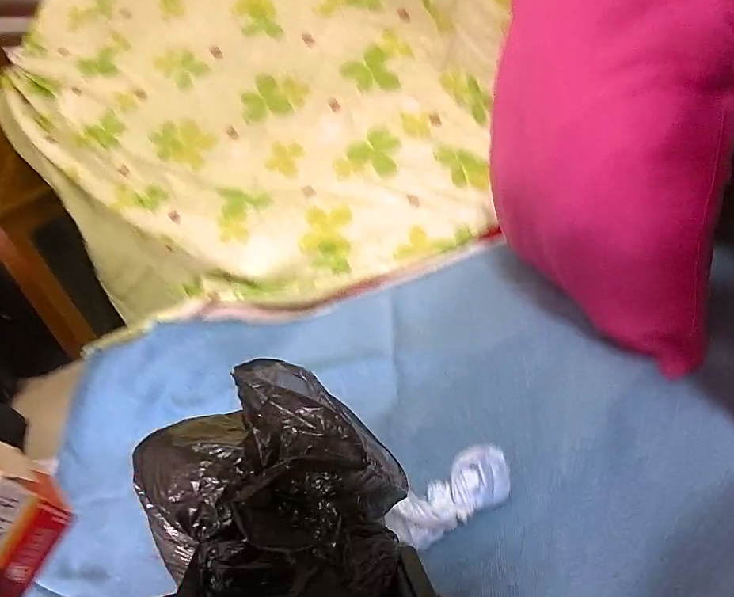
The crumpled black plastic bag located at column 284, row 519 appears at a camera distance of 3.7 inches.
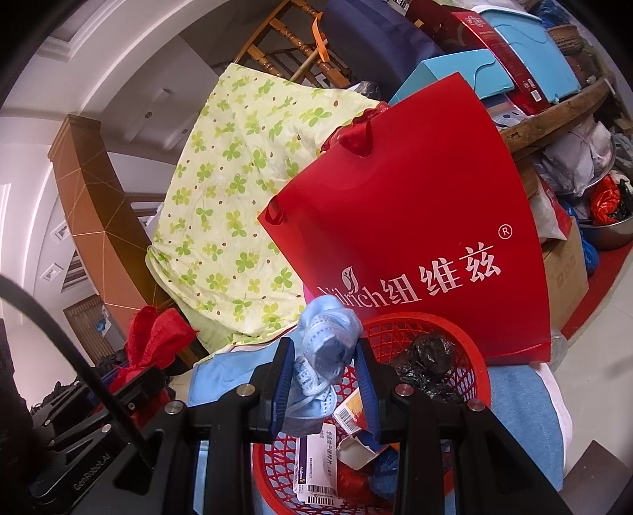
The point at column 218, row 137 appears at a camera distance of 41.0 inches.
